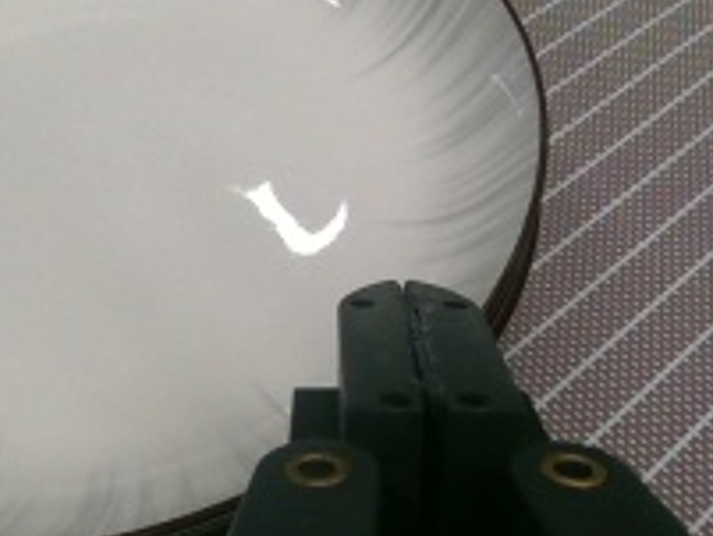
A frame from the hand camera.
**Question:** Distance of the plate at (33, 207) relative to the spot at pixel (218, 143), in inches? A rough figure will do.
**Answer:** 2 inches

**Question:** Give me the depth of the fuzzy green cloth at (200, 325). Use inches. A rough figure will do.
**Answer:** I can't find the fuzzy green cloth in this picture.

